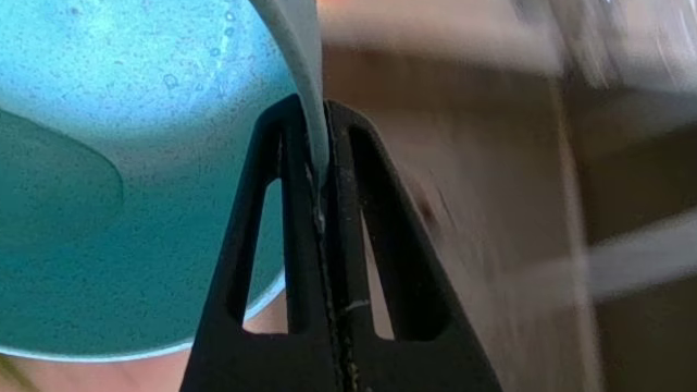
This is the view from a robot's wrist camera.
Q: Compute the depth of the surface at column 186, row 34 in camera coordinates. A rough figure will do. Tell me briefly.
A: Depth: 157 mm.
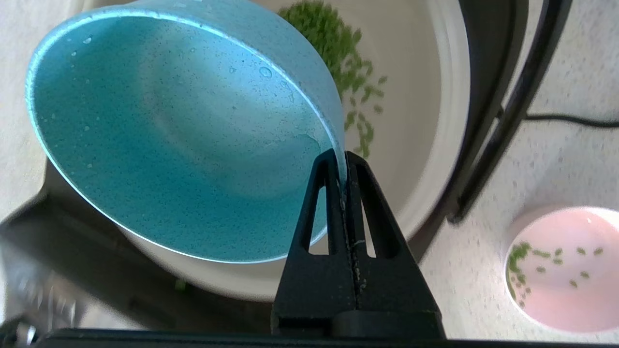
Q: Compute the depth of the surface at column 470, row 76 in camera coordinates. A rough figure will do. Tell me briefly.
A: Depth: 153 mm.
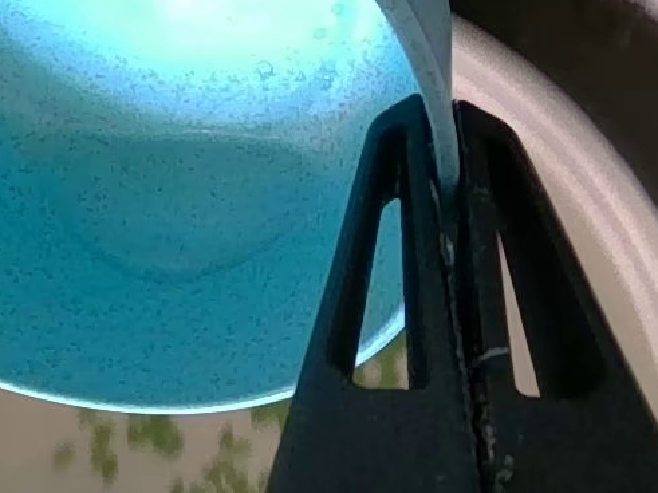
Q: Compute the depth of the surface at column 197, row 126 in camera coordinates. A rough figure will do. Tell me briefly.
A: Depth: 168 mm.
